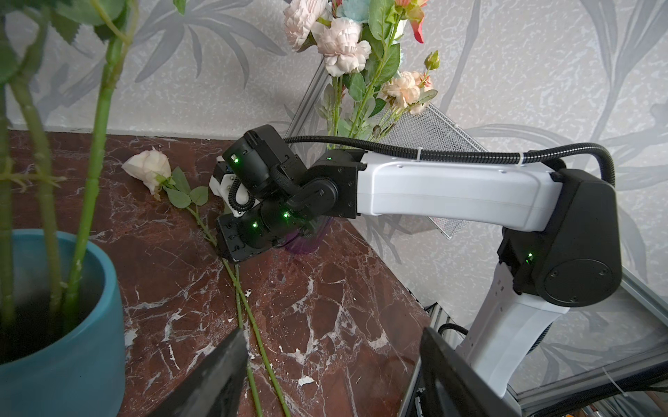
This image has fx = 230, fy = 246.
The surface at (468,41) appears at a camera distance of 568 mm.
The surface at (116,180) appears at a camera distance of 402 mm.
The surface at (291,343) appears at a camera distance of 389 mm.
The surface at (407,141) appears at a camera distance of 663 mm.
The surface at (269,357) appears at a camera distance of 356 mm.
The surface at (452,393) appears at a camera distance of 69 mm.
